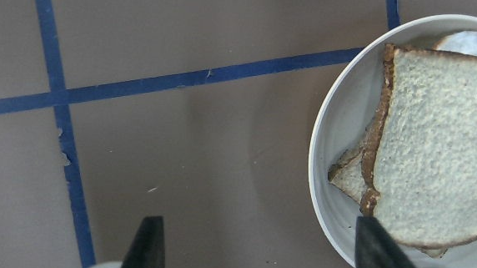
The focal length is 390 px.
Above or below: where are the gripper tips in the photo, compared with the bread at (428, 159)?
Below.

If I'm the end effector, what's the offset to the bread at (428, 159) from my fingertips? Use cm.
Right: 12.0 centimetres, up: 0.3 centimetres, forward: 9.8 centimetres.

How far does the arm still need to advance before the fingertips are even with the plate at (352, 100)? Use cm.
12.8 centimetres.

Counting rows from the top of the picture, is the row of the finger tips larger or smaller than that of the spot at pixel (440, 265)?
Smaller.

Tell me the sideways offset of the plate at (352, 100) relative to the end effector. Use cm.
Right: 7.8 centimetres.

